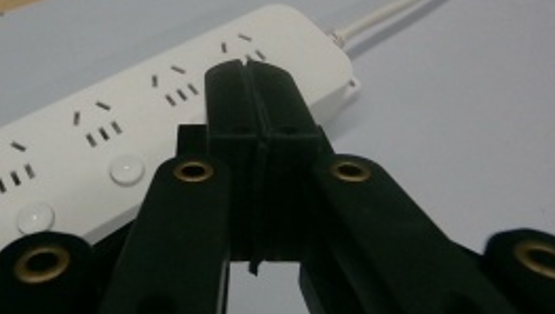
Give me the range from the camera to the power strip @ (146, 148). 198 millimetres
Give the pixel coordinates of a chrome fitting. The camera can't see the chrome fitting from here.
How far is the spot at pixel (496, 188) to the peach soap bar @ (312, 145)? No peach soap bar in view, so I can't say.
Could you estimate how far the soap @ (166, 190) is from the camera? No soap in view, so I can't say.
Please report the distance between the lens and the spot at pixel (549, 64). 315 millimetres
